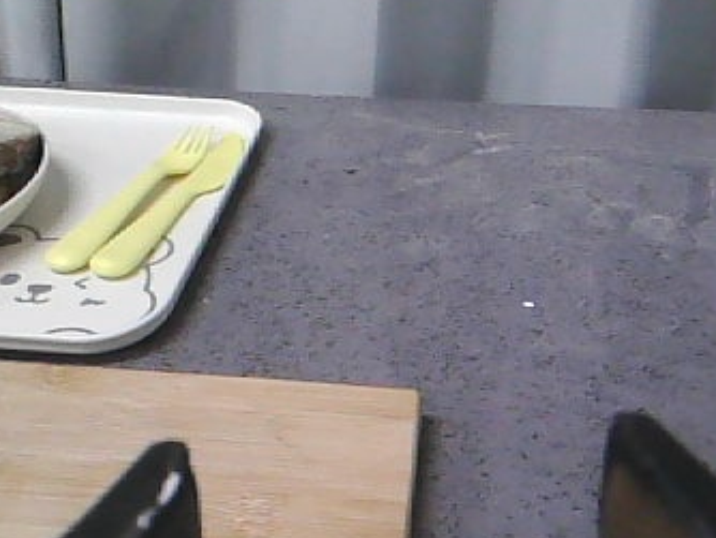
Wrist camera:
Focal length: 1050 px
In this image, the depth of the spot at [680, 301] is roughly 0.507 m.
Seen from the camera, the spot at [121, 524] lies at a depth of 0.094 m.
The spot at [3, 223] sits 0.535 m from the camera.
Of the two, the spot at [573, 159] and the spot at [502, 466], the one nearest the camera is the spot at [502, 466].
